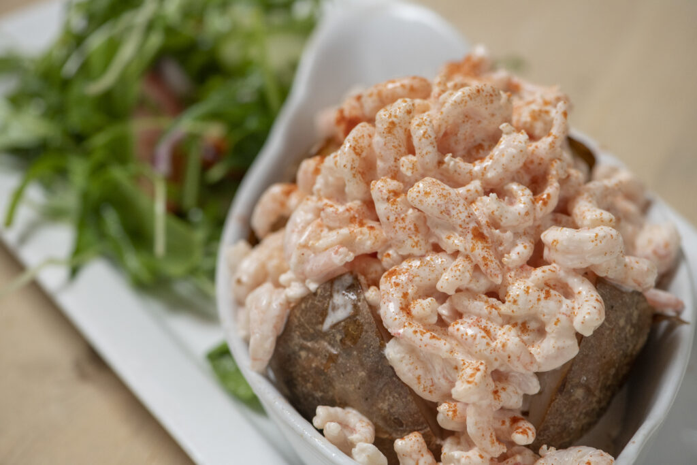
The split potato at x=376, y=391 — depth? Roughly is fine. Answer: Around 0.28 m
